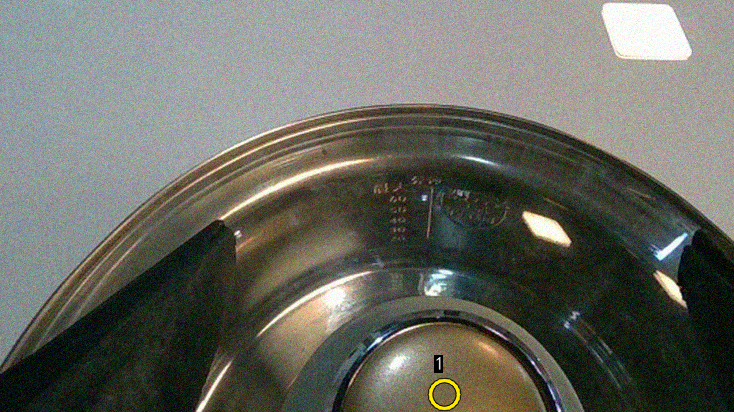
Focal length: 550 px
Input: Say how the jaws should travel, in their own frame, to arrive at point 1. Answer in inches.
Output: left by 0.1 / down by 0.7 / back by 0.7
